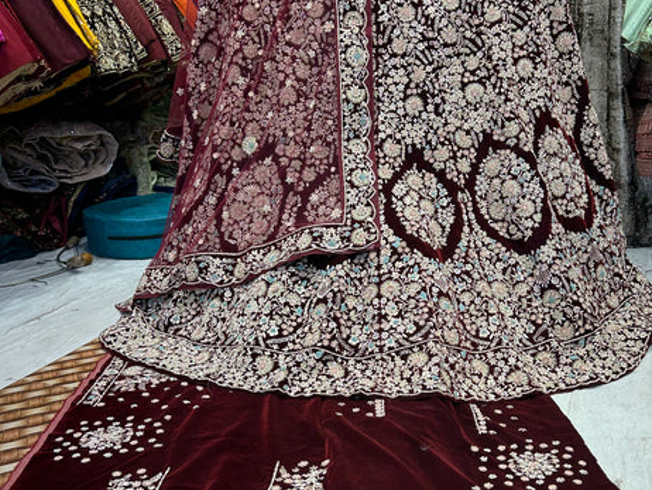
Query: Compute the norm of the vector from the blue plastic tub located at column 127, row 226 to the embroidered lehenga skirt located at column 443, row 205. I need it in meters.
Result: 1.31 m
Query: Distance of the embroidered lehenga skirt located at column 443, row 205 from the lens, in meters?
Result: 2.24 m
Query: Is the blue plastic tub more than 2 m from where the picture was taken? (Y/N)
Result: Y
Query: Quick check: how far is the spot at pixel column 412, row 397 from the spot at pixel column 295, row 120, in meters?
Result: 0.75 m
